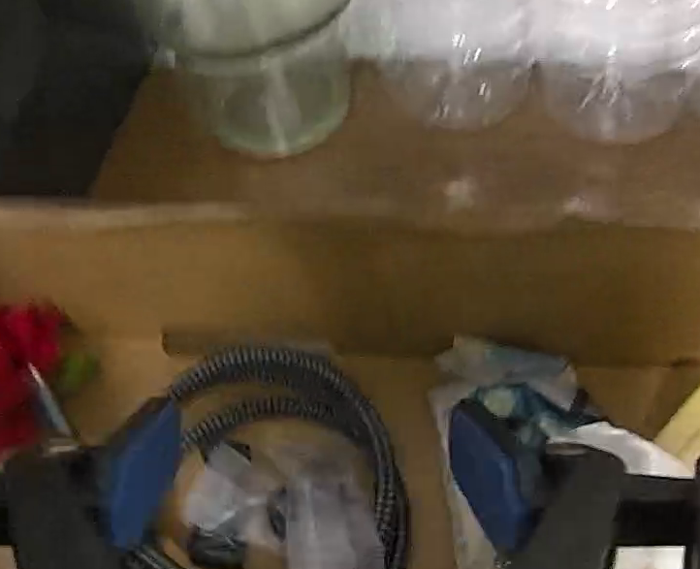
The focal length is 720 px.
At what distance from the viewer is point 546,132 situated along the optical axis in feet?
0.913

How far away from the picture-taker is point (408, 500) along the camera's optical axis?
0.202 meters

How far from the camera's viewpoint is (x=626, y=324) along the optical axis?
0.195 metres

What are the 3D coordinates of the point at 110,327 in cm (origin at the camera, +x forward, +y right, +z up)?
(24.1, -8.3, -1.5)

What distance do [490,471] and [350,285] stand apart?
104 millimetres

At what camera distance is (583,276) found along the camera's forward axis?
180 millimetres

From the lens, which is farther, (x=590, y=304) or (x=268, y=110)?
(x=268, y=110)

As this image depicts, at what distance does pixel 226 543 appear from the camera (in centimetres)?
19.7

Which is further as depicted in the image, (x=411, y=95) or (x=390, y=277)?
(x=411, y=95)

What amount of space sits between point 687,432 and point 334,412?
102 mm

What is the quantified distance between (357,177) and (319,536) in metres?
0.143

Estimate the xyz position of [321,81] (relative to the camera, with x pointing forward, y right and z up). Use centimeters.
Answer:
(27.5, -1.1, 7.9)

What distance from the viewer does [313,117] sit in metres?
0.284

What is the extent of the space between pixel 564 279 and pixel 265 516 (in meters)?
0.106

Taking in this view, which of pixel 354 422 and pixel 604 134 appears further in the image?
pixel 604 134

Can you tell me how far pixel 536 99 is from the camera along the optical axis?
0.942 feet

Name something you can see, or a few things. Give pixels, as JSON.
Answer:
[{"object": "coiled black braided cable", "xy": [363, 418]}]

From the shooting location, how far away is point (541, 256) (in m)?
0.176
